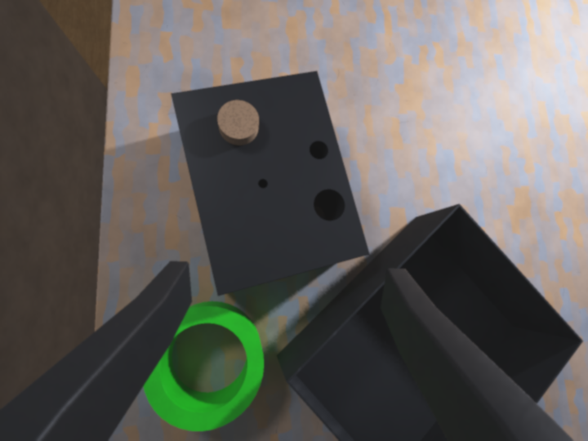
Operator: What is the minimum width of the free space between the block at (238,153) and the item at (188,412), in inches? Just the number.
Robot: 0.5
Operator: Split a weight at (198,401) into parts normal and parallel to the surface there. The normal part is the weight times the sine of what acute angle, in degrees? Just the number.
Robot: 0
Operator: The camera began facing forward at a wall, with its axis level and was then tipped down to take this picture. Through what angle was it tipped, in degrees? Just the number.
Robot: 78
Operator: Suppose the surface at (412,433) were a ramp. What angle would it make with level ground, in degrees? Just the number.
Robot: 0
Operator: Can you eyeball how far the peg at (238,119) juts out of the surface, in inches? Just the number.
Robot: 0.6
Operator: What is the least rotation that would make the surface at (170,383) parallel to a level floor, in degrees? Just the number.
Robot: 90
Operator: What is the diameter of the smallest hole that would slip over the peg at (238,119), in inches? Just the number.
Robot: 1.4
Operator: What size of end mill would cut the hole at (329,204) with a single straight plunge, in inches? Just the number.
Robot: 1.2
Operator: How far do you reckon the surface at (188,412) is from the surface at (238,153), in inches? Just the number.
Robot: 9.1
